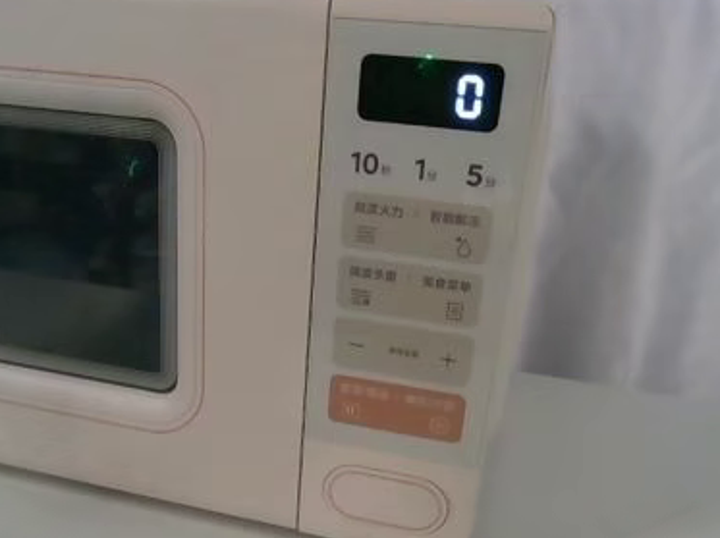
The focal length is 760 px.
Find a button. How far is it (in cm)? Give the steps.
Location: (387, 494)
Edges: (325, 485), (447, 513)
Apparent span = sqrt((447 - 325)^2 + (513 - 485)^2) = 125 px
Physical span ≈ 5.7 cm
Distance from the camera = focal length * physical span / apparent span = 760 * 5.7 / 125 = 34.7 cm
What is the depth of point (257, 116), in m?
0.299
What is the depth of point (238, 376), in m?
0.343
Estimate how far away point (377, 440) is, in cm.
33.5
